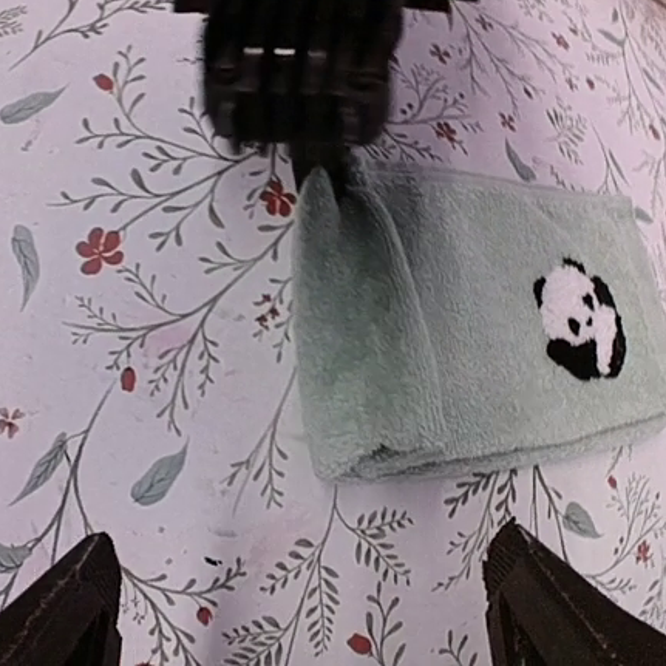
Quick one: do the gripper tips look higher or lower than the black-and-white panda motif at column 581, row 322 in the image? Lower
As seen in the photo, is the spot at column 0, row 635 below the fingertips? Yes
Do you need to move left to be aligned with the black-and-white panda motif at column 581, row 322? No
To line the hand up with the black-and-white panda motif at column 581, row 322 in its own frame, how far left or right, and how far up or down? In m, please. 0.140 m right, 0.026 m down
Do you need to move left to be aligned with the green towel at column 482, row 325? No
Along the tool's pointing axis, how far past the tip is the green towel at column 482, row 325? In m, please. About 0.125 m
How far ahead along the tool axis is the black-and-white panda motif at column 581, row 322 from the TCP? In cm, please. About 14.3 cm
